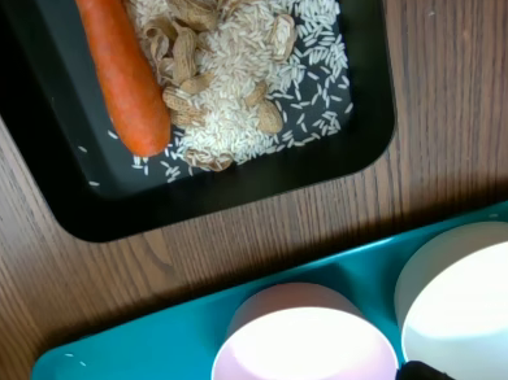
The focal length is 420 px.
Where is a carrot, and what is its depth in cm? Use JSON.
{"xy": [139, 116], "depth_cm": 22.1}
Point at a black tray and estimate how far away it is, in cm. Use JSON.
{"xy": [18, 30], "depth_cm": 22.7}
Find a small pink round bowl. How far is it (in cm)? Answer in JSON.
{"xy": [304, 368], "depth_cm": 32.4}
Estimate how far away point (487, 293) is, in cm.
28.4
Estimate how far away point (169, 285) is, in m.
0.306
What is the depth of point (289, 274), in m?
0.283
